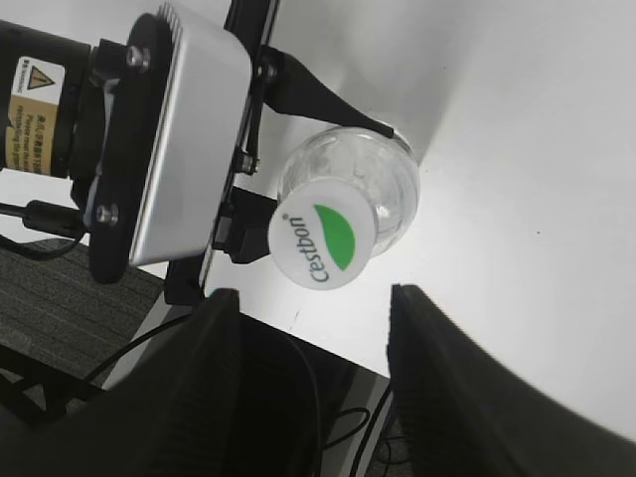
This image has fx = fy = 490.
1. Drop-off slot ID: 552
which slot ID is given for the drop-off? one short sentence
The drop-off slot ID is 552.
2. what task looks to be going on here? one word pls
Grasping
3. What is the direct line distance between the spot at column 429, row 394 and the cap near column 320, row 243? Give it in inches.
About 2.5 inches apart.
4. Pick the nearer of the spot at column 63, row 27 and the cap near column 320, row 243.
Should be the cap near column 320, row 243.
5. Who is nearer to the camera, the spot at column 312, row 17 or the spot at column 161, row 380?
The closer one is the spot at column 161, row 380.
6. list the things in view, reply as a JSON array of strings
["clear bottle", "white cap with green leaf logo", "black and silver gripper", "warning label", "black cables", "dark gripper fingers", "white surface"]
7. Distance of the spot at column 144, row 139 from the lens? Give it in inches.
5.2 inches, roughly.
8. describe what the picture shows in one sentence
A black and silver gripper holds a clear bottle with a white Cestbon cap over a white surface, with two dark, blurry fingers at the bottom of the frame.
